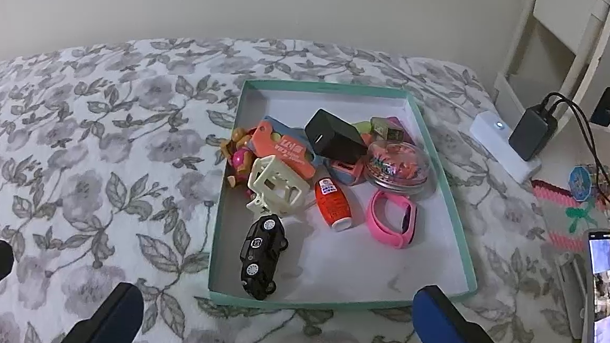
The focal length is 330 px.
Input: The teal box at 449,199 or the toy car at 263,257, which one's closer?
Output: the toy car
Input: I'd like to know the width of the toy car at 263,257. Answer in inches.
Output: 1.3 inches
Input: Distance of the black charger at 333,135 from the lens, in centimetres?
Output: 28.8 centimetres
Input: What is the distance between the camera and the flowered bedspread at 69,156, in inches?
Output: 14.5 inches
